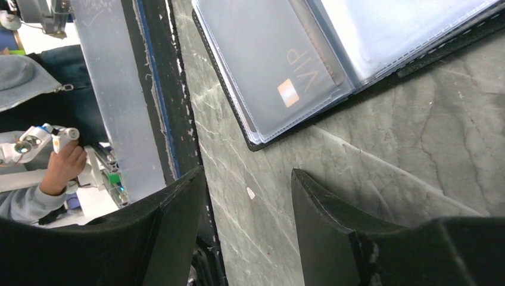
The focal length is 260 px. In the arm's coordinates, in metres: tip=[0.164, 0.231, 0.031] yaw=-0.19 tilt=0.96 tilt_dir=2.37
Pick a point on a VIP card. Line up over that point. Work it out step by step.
VIP card: pixel (298, 83)
Going straight down, the gripper lands at: (277, 161)
Error right in the image ≈ 0.027 m
Error up in the image ≈ 0.055 m
Image right, in the arm's axes = (cos(yaw), sin(yaw)) = (cos(-0.19), sin(-0.19)) = (0.982, -0.189)
Image up, in the arm's axes = (-sin(yaw), cos(yaw)) = (0.189, 0.982)
Move = error right · image right + error up · image up = 0.027 · (0.982, -0.189) + 0.055 · (0.189, 0.982) = (0.037, 0.049) m
New position = tip + move = (0.164, 0.231) + (0.037, 0.049) = (0.201, 0.280) m
Length of the move = √(0.037² + 0.049²) = 0.061 m
Lined up before the move (within 0.02 m)? 0.061 ≥ 0.02, so no
